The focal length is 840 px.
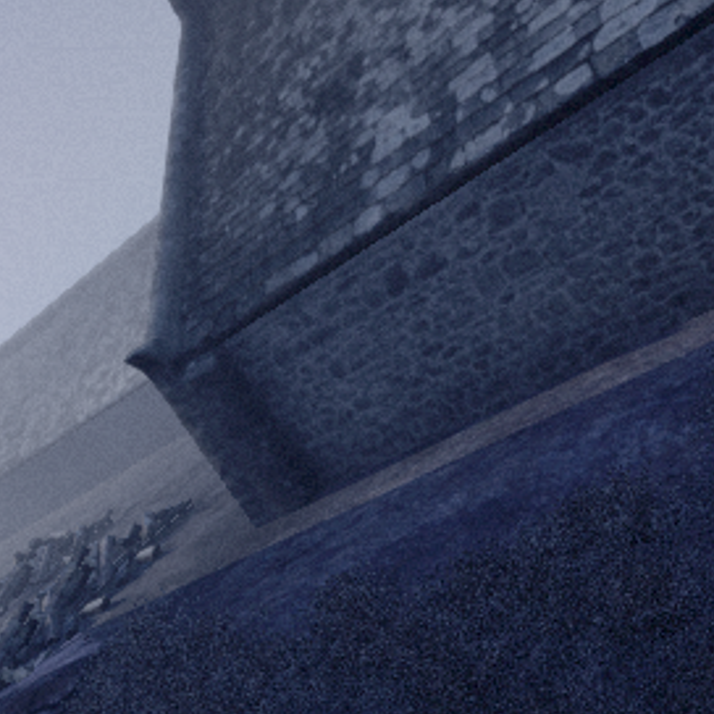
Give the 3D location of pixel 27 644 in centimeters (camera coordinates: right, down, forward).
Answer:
(-565, 491, 1489)

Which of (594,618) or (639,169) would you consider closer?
(594,618)

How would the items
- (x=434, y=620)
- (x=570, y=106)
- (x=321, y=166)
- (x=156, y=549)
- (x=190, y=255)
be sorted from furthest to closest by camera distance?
(x=156, y=549) → (x=190, y=255) → (x=321, y=166) → (x=570, y=106) → (x=434, y=620)

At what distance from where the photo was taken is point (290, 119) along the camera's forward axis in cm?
1287

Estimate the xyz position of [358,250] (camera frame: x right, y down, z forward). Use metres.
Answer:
(0.02, -1.39, 10.78)

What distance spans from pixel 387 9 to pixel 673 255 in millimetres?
5701

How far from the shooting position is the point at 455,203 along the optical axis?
399 inches

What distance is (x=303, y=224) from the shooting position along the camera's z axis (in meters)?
11.7

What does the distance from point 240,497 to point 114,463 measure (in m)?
27.7

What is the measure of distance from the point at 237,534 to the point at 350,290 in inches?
190

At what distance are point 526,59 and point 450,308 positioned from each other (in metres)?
3.16

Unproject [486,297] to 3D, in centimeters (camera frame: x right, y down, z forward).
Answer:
(164, -76, 1046)

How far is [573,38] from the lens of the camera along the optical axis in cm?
918

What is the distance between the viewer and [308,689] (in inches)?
249

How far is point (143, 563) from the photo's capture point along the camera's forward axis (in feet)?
52.9

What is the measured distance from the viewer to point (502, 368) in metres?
10.8

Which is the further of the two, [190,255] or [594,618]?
[190,255]

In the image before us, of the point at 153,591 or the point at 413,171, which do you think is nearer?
the point at 413,171

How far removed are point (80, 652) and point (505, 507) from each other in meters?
7.23

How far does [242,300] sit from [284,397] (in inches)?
61.7

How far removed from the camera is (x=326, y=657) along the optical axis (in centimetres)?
653

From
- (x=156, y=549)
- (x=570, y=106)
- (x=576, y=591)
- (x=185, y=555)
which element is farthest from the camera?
(x=156, y=549)

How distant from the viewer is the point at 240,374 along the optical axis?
12558 millimetres
